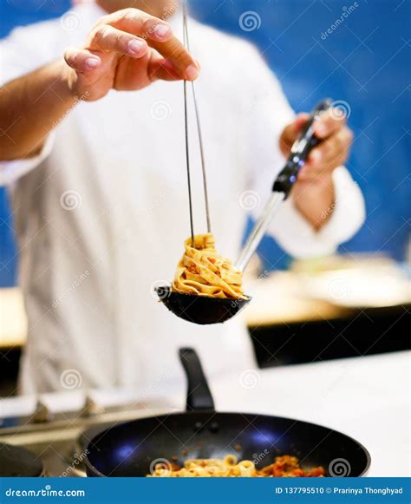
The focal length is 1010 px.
Question: From this vantage point, how far off is the black frying pan at [218, 437]?
Answer: 1.02 m.

Question: So which is further, the spot at [52, 309] or the spot at [148, 397]?
Answer: The spot at [52, 309].

Question: Give me the range from the camera to the spot at [81, 140].
Answer: 1.35 m.

